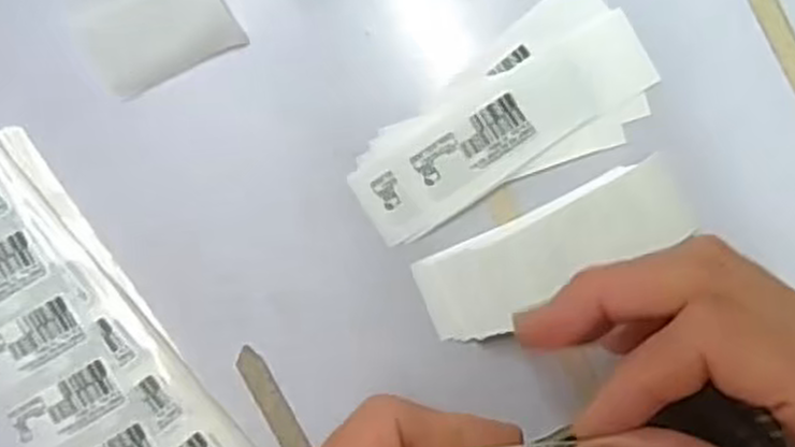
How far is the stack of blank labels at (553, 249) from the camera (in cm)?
29.1
